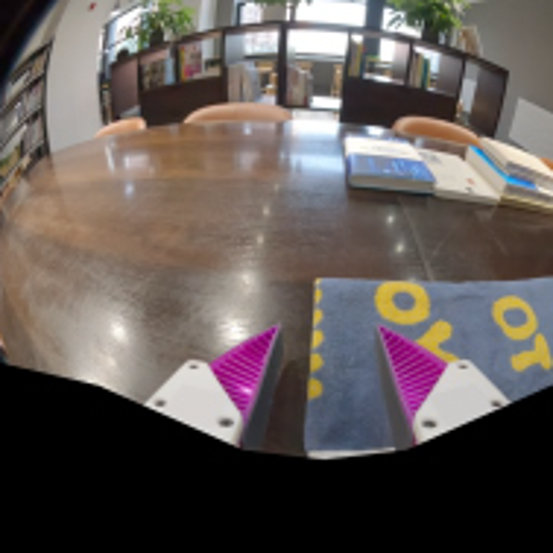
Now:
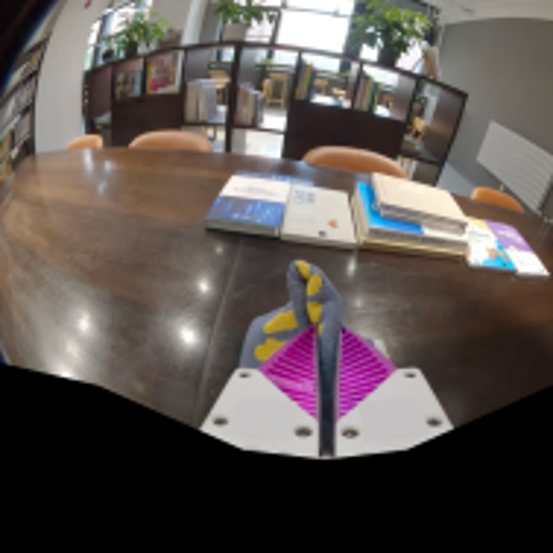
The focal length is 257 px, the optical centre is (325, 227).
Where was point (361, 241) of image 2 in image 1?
[499, 197]
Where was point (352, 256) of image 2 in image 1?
[497, 211]
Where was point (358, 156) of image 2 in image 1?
[440, 126]
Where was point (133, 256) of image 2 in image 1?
[264, 224]
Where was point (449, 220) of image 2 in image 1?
[551, 179]
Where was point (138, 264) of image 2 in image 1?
[281, 233]
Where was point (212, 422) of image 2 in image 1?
on the gripper
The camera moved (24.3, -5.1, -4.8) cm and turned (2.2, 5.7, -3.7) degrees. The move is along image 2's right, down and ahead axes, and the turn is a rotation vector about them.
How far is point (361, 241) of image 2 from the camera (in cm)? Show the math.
Same point in image 1: (499, 197)
Lens distortion: too large to triangulate
Depth by eye ≈ 51.9 cm
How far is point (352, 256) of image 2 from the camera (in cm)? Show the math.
Same point in image 1: (497, 211)
Lens distortion: too large to triangulate
Depth by eye ≈ 50.0 cm
